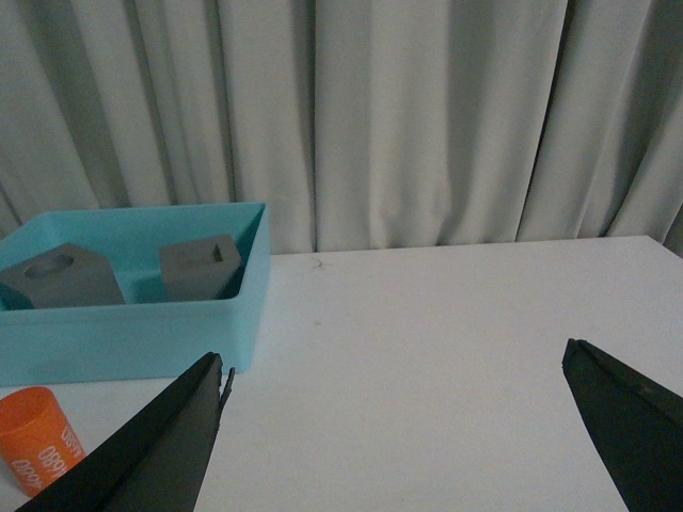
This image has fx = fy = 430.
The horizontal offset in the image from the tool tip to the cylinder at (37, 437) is 24 cm to the left.
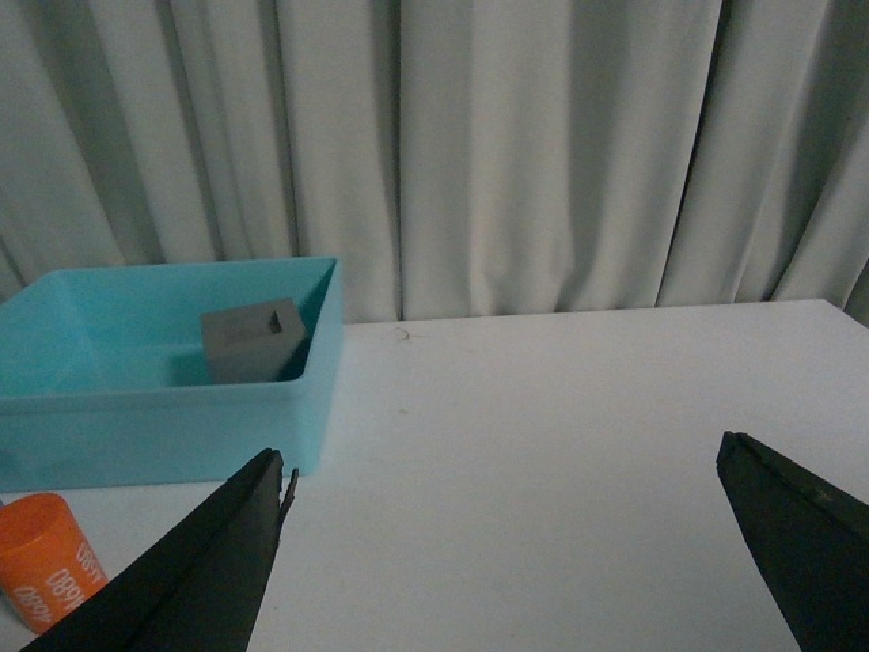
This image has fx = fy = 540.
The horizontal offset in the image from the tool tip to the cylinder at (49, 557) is 24 cm to the left.
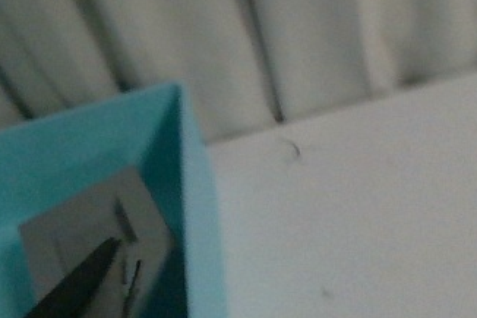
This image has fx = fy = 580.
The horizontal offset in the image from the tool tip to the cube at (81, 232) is 13 cm to the left.
